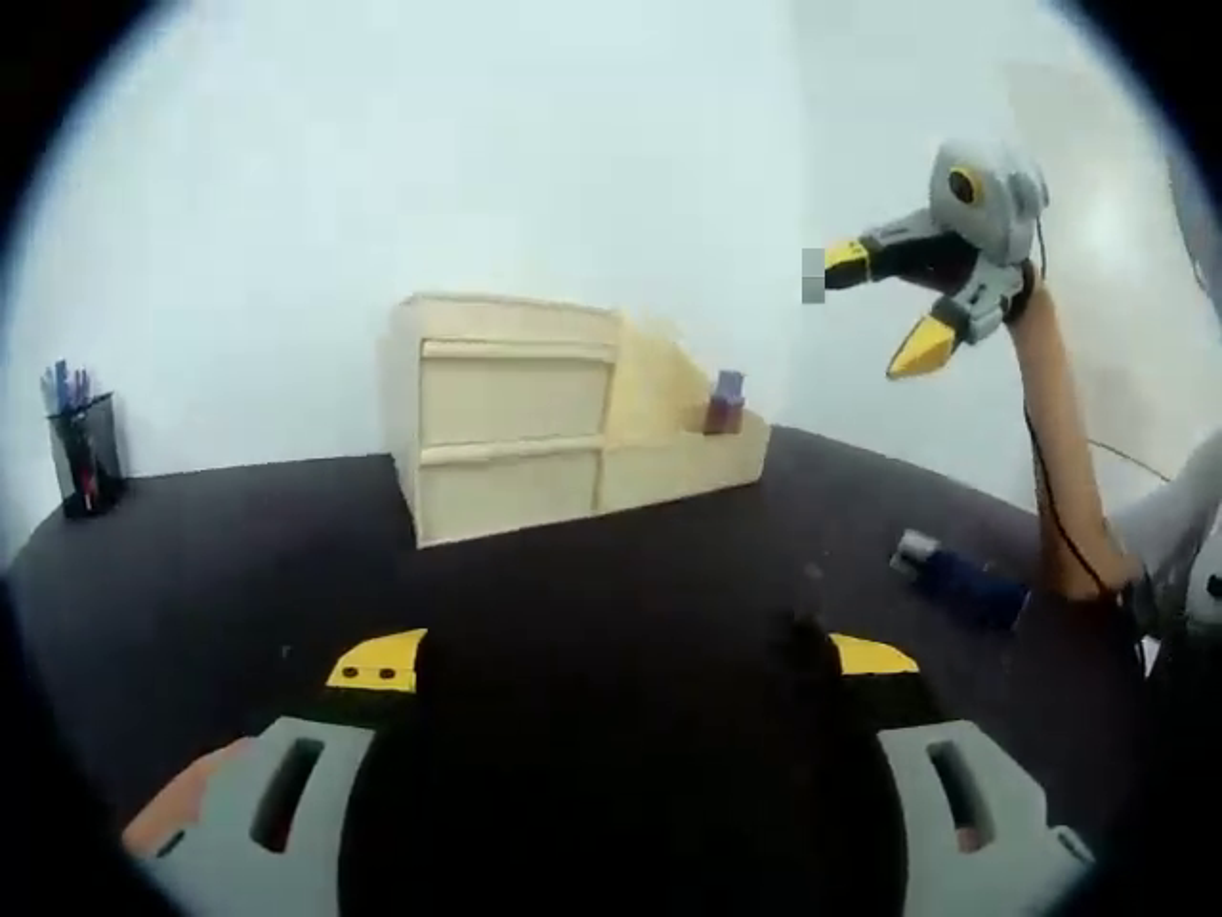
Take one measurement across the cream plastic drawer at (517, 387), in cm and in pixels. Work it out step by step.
True span ≈ 5.8 cm
Edges: (517, 344), (517, 440)
Apparent span = 440 − 344 = 96 px
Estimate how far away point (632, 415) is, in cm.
37.8
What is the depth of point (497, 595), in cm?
19.3
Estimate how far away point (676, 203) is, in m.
0.49
